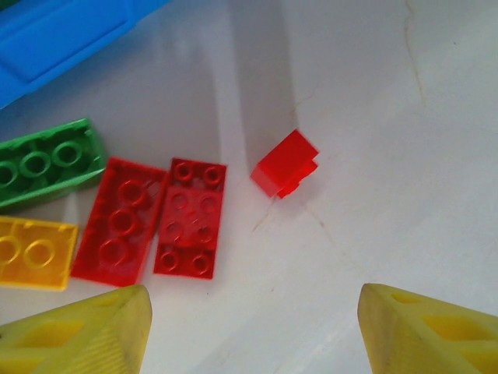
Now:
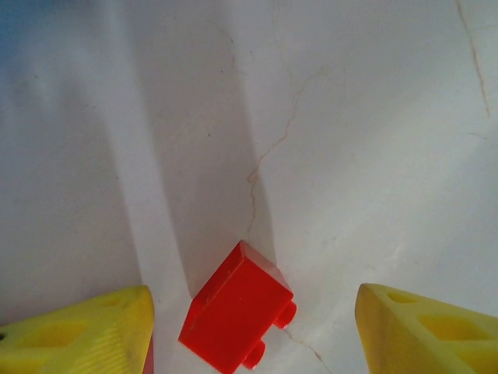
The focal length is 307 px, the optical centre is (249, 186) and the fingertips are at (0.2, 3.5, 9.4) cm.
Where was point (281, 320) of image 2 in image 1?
[306, 169]
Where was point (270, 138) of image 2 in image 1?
[303, 94]
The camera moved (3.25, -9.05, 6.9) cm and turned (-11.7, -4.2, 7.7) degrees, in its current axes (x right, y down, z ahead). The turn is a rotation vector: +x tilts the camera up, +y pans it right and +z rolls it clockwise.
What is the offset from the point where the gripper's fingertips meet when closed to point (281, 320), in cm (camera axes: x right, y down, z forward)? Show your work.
In image 1: (306, 169)
Lens distortion: small
Without the rotation = (306, 169) rotated by (11.7, 4.2, -7.7) degrees = (325, 94)
Disparity in y = 94 - 320 = -226 px
Pixels from centre = 94 - 186 = -92 px
Depth = (focal length · move down - pixels from centre · move ahead) / disparity = (307 · (-9.05) - (-92) · 6.9) / (-226) = (-2778.35 - (-634.8)) / (-226) = -2143.55 / (-226) = 9.5 cm
Right of the camera = (x - centre x) · depth / focal length = (281 - 249) · 9.5 / 307 = 1.0 cm
Down from the camera = (y - centre y) · depth / focal length = (320 - 186) · 9.5 / 307 = 4.1 cm
From the fingertips = (right, down, depth) - fingertips = (1.0, 4.1, 9.5) - (0.2, 3.5, 9.4) = (0.8, 0.6, 0.1) cm
Would the fingertips close on that exact spot? yes
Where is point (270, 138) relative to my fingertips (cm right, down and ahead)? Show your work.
In image 1: (303, 94)
Lens distortion: small
Without the rotation = (303, 94) rotated by (11.7, 4.2, -7.7) degrees = (314, 9)
Disparity in y = 9 - 138 = -129 px
Pixels from centre = 9 - 186 = -177 px
Depth = (focal length · move down - pixels from centre · move ahead) / disparity = (307 · (-9.05) - (-177) · 6.9) / (-129) = (-2778.35 - (-1221.3)) / (-129) = -1557.05 / (-129) = 12.1 cm
Right of the camera = (x - centre x) · depth / focal length = (270 - 249) · 12.1 / 307 = 0.8 cm
Down from the camera = (y - centre y) · depth / focal length = (138 - 186) · 12.1 / 307 = -1.9 cm
From the fingertips = (right, down, depth) - fingertips = (0.8, -1.9, 12.1) - (0.2, 3.5, 9.4) = (0.6, -5.4, 2.7) cm
Would the fingertips close on that exact spot? no
